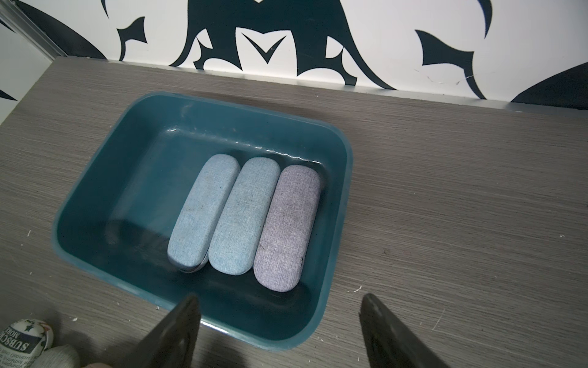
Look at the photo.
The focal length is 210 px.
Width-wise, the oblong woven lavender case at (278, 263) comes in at 57 mm.
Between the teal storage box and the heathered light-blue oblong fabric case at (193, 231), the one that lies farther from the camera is the teal storage box.
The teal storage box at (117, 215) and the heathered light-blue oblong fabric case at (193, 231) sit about 146 mm from each other.
